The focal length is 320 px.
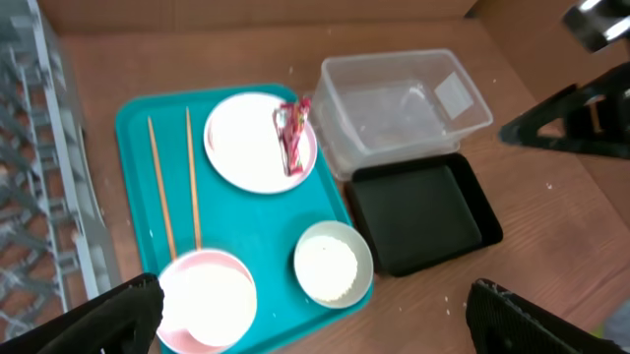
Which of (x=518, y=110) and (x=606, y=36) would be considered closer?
(x=606, y=36)

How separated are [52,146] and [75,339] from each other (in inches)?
18.92

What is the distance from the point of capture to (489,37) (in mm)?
943

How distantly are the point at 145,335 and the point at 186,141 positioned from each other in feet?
1.49

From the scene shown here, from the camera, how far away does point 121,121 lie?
470mm

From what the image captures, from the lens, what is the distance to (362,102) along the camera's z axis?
0.66m

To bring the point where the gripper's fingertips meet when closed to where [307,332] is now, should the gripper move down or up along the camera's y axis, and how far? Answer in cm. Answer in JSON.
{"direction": "down", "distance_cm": 17.8}

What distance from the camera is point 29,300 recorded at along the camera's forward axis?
36.0 centimetres

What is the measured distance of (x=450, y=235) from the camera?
0.59 metres

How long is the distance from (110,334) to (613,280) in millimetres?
943

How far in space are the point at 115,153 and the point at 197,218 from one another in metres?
0.15

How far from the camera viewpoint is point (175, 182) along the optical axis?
0.47m

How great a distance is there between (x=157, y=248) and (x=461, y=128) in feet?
2.01

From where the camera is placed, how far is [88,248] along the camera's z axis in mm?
320

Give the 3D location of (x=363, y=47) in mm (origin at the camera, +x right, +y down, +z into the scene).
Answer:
(110, -301, 739)

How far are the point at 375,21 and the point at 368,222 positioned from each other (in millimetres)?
529

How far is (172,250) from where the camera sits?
1.407 feet

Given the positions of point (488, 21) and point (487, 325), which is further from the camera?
point (488, 21)

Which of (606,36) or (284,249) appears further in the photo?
(284,249)

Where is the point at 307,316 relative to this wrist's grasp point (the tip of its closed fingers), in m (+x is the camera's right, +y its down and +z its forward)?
(-0.011, 0.164, 0.360)

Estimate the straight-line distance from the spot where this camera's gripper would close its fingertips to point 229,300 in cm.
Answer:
35.9

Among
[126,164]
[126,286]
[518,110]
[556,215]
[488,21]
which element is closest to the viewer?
[126,286]

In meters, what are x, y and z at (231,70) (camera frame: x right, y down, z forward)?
(-0.156, -0.200, 0.592)

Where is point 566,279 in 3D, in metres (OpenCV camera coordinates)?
(0.509, 0.208, 0.643)

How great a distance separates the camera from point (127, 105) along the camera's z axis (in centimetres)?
47.9

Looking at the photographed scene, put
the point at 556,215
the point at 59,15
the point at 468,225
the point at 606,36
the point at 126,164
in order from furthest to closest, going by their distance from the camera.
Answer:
1. the point at 556,215
2. the point at 468,225
3. the point at 59,15
4. the point at 126,164
5. the point at 606,36

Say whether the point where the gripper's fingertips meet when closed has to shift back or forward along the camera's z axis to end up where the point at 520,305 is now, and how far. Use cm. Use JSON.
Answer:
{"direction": "back", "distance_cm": 2.1}
